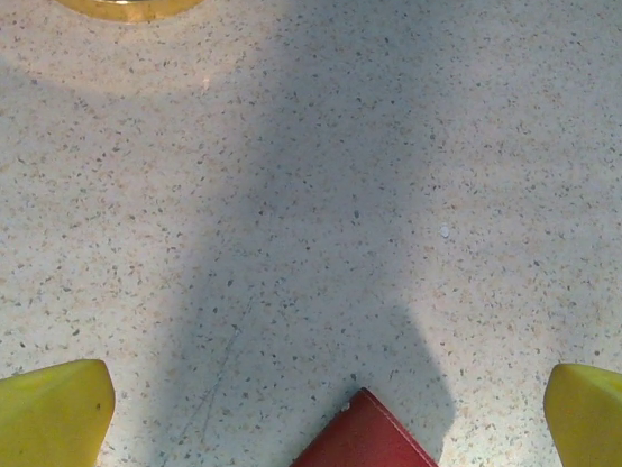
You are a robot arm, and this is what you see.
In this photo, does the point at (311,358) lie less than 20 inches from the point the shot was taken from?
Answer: Yes.
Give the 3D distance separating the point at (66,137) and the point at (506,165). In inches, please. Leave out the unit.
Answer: 12.1
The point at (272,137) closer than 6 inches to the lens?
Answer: No.
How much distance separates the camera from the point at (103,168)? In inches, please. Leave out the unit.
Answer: 11.0
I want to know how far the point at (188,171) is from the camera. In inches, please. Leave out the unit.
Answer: 11.3
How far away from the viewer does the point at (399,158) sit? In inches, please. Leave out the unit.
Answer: 12.2
